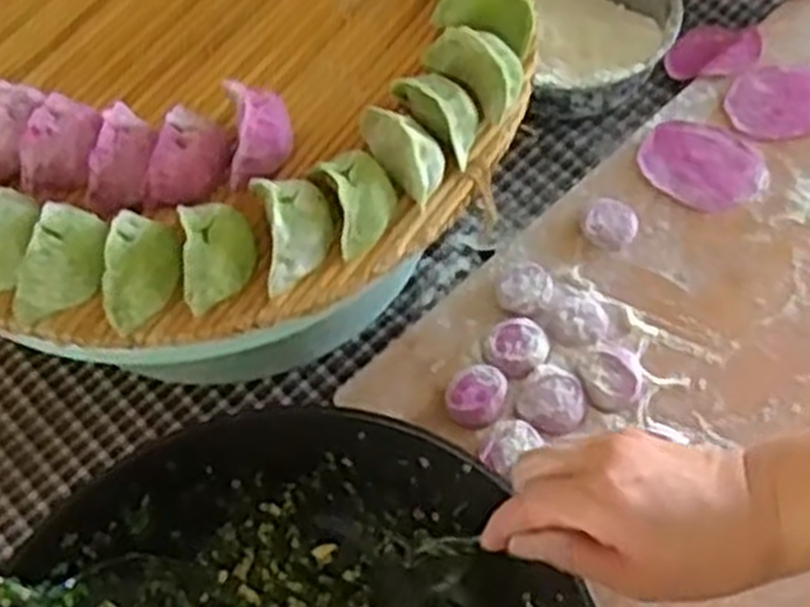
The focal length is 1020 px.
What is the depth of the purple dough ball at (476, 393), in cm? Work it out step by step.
Endpoints: (476, 363), (475, 430)
Actual span ~ 4.3 cm
Span in pixels = sqrt((476 - 475)**2 + (430 - 363)**2) = 67 px
Depth = focal length * actual span / span in pixels = 1020 * 4.3 / 67 = 65.5 cm
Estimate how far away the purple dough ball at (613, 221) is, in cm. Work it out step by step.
Endpoints: (580, 224), (639, 224)
Actual span ~ 4.0 cm
Span in pixels = 639 - 580 = 59 px
Depth = focal length * actual span / span in pixels = 1020 * 4.0 / 59 = 69.2 cm
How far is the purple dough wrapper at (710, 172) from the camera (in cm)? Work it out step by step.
Endpoints: (637, 166), (766, 166)
Actual span ~ 9.5 cm
Span in pixels = 766 - 637 = 129 px
Depth = focal length * actual span / span in pixels = 1020 * 9.5 / 129 = 75.1 cm
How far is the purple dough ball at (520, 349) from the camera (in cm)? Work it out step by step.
Endpoints: (492, 328), (540, 365)
Actual span ~ 4.0 cm
Span in pixels = sqrt((540 - 492)**2 + (365 - 328)**2) = 61 px
Depth = focal length * actual span / span in pixels = 1020 * 4.0 / 61 = 66.9 cm
